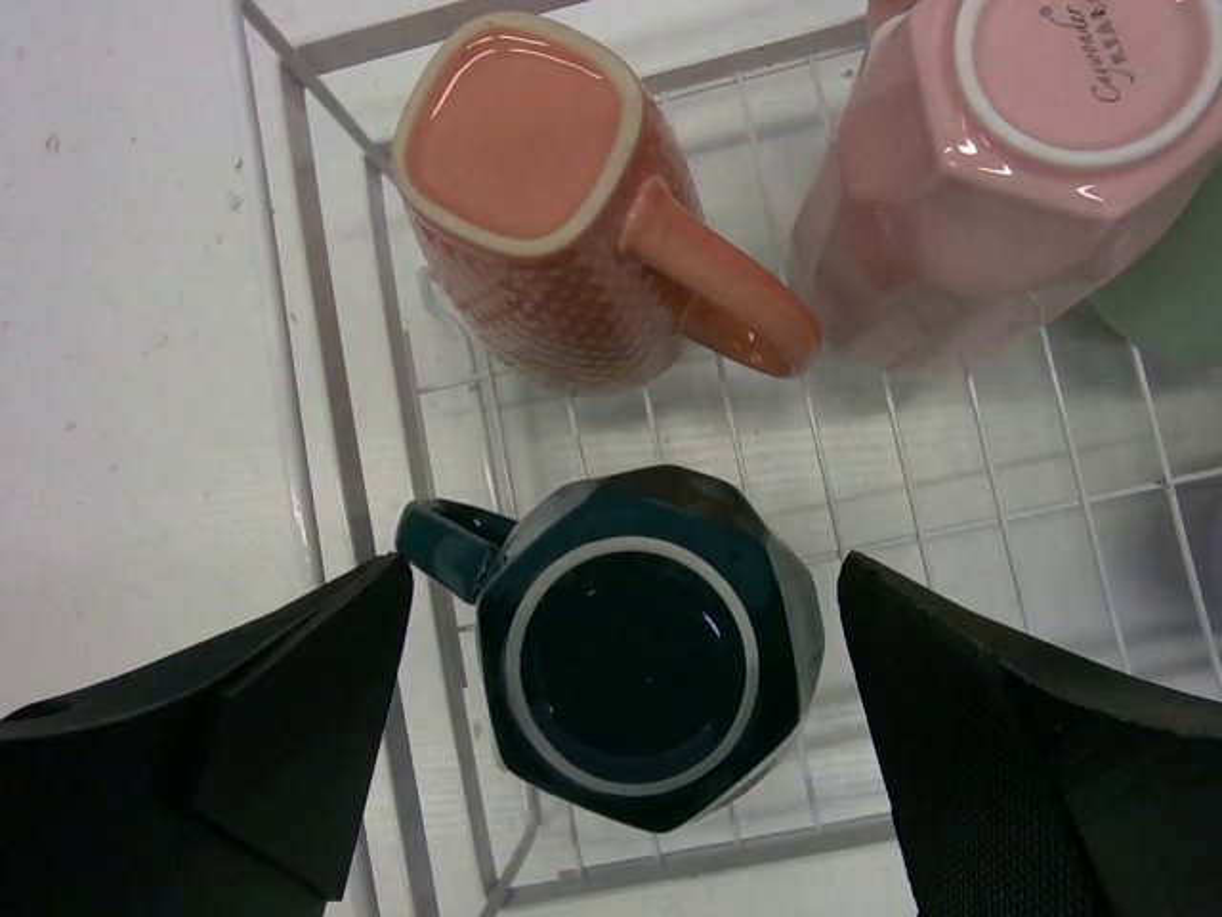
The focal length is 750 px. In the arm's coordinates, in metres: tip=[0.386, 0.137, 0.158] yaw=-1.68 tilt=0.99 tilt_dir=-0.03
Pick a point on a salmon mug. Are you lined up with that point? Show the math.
Salmon mug: pixel (541, 170)
Where the gripper would land if lowered straight down: (619, 560)
Error right in the image: about -0.016 m
Error up in the image: about 0.079 m
Image right, in the arm's axes = (cos(yaw), sin(yaw)) = (cos(-1.68), sin(-1.68)) = (-0.109, -0.994)
Image up, in the arm's axes = (-sin(yaw), cos(yaw)) = (0.994, -0.109)
Move = error right * image right + error up * image up = -0.016 * (-0.109, -0.994) + 0.079 * (0.994, -0.109) = (0.080, 0.007) m
Goal = tip + move = (0.386, 0.137) + (0.080, 0.007) = (0.466, 0.144) m
Distance to move = sqrt(0.080^2 + 0.007^2) = 0.080 m
Lined up (within 0.02 m)? 0.080 >= 0.02, so no
